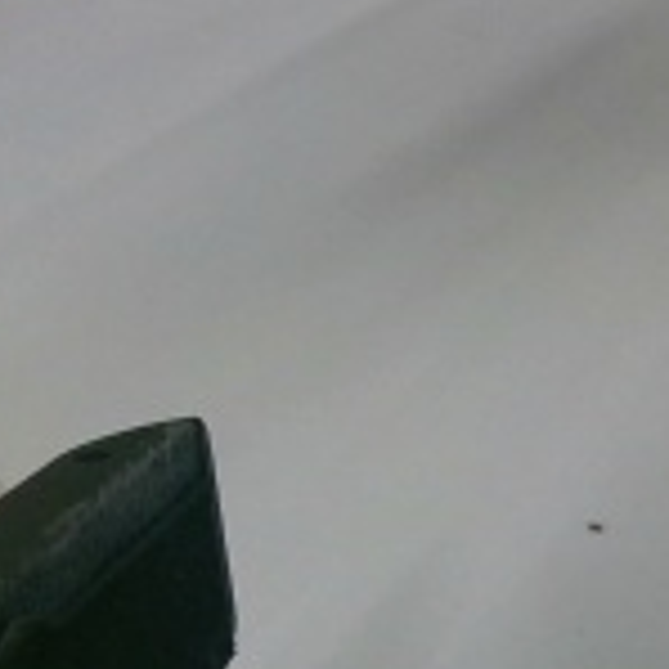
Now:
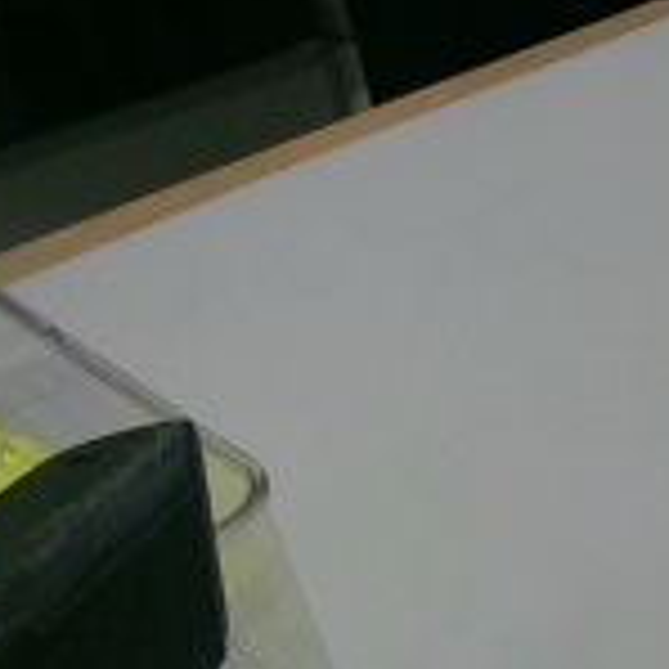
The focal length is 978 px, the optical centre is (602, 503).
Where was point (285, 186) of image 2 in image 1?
out of view
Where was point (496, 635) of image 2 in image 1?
[253, 477]
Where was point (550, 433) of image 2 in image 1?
[296, 260]
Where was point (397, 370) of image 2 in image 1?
[114, 214]
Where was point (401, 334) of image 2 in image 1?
[117, 176]
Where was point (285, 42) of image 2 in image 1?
out of view
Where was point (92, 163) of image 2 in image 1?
out of view
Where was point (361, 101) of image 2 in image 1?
out of view
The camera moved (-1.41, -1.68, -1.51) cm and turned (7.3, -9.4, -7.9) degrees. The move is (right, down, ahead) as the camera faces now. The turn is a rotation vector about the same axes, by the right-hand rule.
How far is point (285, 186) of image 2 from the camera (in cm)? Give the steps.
In image 1: out of view, so can't triangulate
Depth ≈ 46.3 cm
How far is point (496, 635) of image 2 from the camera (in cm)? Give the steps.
In image 1: (253, 477)
Lens distortion: small
Without the rotation = (253, 477) rotated by (-7.3, 9.4, 7.9) degrees = (423, 565)
Shift in x = 423 - 496 = -73 px
Pixels from centre = 423 - 602 = -179 px
Depth = (focal length · move right - pixels from centre · move ahead) / shift = (978 · (-1.41) - (-179) · (-1.51)) / (-73) = (-1378.98 - 270.29) / (-73) = -1649.27 / (-73) = 22.6 cm
